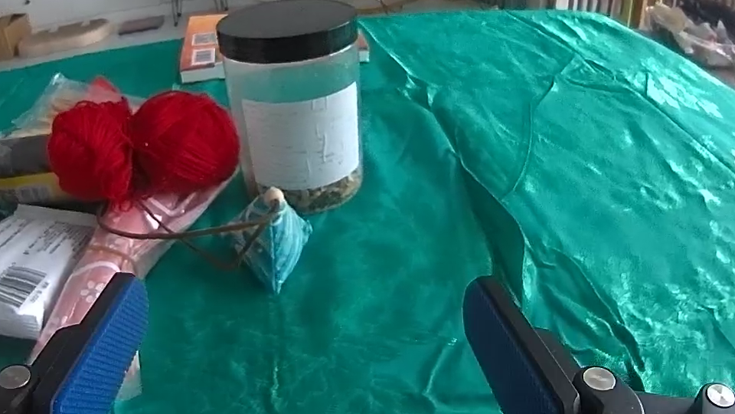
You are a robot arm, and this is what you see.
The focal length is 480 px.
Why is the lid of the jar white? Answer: It isn't; the lid is black.
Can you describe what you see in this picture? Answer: Between my blue-padded gripper fingers is a shiny green cloth, with a jar, red yarn, a small teal pouch with a brown cord and some packages on the left.
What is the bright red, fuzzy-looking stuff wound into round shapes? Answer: It is red yarn wound into balls.
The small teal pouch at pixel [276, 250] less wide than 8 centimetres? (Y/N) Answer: Y
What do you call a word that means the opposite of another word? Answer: It is called an antonym.
